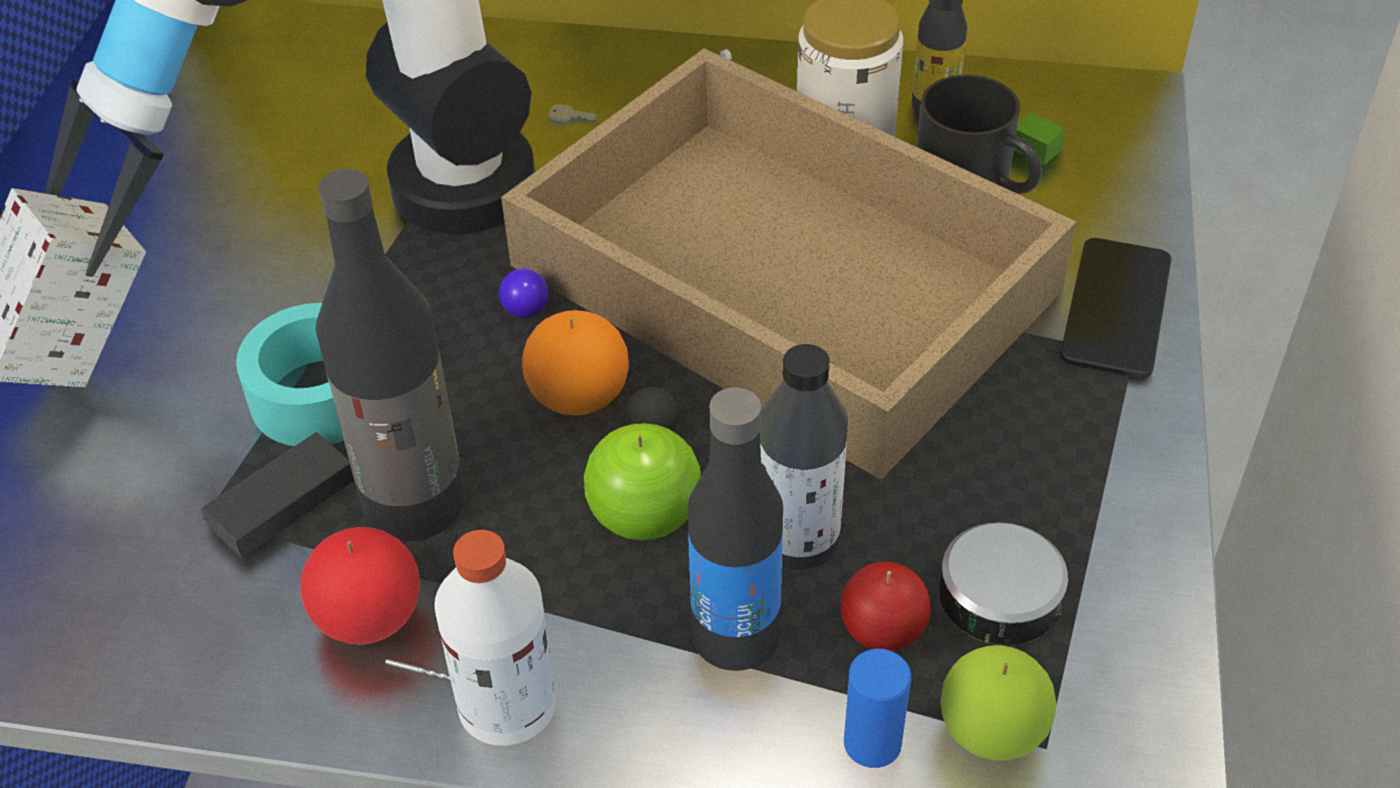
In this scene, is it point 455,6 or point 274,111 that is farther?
point 274,111

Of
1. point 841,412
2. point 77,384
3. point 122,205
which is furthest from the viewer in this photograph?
point 77,384

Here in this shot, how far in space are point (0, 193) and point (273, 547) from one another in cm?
51.0

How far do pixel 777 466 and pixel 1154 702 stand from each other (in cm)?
29.4

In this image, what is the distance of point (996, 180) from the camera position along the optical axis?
1.427 meters

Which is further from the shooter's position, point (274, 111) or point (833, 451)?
point (274, 111)

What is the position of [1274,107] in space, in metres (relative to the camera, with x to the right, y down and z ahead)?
(1.034, -0.516, 2.981)

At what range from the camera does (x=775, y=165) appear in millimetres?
1477

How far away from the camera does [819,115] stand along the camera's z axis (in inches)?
55.56

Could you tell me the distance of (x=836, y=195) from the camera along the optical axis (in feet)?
4.750

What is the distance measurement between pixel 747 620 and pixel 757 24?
0.811 metres

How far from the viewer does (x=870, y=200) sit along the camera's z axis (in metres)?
1.433

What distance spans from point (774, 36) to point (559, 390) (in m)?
0.620

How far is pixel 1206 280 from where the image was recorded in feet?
8.775

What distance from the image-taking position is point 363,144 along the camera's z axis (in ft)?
4.965

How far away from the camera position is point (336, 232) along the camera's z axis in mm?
1015

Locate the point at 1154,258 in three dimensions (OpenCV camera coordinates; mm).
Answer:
(378, -113, 1378)
